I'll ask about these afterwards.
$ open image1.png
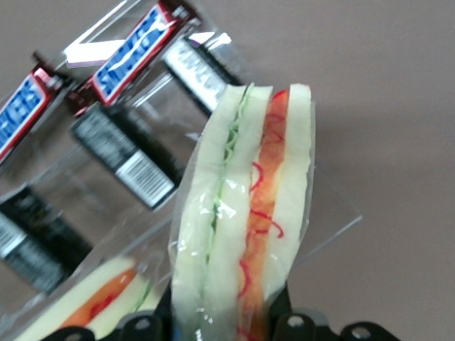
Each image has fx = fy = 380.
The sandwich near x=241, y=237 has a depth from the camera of 13 centimeters.
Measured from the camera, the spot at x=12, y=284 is 42 centimeters away.
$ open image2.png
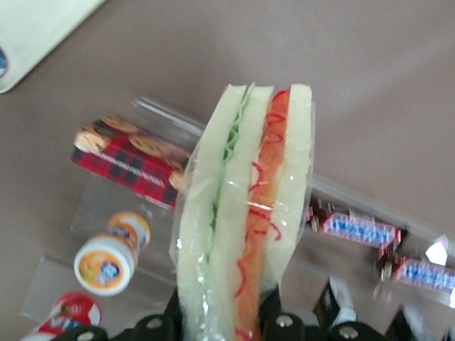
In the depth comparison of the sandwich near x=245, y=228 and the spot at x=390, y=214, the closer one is the sandwich near x=245, y=228.
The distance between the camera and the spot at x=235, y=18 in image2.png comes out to 46 centimeters.
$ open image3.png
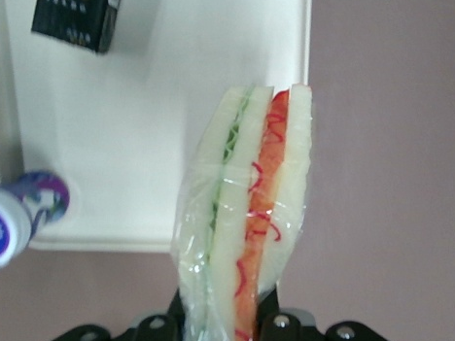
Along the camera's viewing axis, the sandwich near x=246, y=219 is 13 centimeters out.
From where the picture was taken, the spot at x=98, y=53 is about 29 centimeters away.
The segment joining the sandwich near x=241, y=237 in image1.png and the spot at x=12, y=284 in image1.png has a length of 38 centimeters.
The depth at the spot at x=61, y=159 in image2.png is 52 centimeters.
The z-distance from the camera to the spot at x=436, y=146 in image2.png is 48 centimeters.
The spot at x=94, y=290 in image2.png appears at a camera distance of 38 centimeters.
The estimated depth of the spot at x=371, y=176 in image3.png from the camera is 33 centimeters.
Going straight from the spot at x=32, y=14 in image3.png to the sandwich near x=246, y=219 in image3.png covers 29 centimeters.
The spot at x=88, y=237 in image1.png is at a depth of 40 centimeters.
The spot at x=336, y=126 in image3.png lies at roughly 32 centimeters from the camera.
